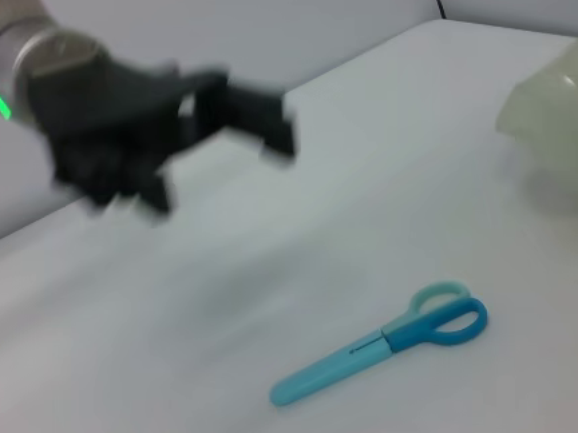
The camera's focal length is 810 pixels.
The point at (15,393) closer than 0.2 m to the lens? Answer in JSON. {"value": false}
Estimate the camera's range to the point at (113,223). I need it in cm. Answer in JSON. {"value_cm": 75.3}
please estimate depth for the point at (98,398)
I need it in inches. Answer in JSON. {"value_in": 19.9}
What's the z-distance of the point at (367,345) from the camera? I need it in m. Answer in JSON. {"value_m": 0.437}
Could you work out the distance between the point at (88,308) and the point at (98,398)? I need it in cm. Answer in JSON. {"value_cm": 12.5}
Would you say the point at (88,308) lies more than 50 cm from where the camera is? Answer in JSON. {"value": true}
